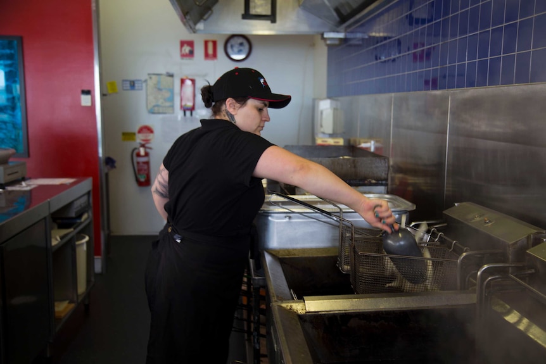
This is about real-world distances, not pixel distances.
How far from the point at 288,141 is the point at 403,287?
13.9ft

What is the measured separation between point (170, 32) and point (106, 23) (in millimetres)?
693

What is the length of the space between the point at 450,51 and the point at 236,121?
3.64ft

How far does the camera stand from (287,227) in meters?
2.08

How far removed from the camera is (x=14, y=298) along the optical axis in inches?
91.1

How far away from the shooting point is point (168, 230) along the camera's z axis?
2000mm

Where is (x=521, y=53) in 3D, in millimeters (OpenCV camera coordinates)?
(884, -457, 1749)

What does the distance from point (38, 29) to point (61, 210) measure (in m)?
1.71

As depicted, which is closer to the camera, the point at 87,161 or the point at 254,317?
the point at 254,317

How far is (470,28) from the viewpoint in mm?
2076

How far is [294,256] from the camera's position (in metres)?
2.00

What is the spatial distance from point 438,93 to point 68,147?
321cm

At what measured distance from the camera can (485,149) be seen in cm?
198

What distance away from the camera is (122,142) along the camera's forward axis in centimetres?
556

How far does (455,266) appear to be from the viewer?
159 cm

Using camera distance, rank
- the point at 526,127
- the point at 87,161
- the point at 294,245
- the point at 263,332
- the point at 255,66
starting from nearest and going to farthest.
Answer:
1. the point at 526,127
2. the point at 294,245
3. the point at 263,332
4. the point at 87,161
5. the point at 255,66

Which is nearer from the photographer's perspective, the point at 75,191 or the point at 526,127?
the point at 526,127

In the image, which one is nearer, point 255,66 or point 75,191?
point 75,191

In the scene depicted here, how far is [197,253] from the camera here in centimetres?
185

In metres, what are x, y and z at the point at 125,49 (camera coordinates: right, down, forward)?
(-1.63, -1.47, 5.43)

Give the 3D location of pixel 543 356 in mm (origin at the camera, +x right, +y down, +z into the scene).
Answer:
(662, 426, 1203)

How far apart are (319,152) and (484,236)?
66.9 inches

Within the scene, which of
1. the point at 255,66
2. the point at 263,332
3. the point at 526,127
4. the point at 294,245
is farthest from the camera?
the point at 255,66
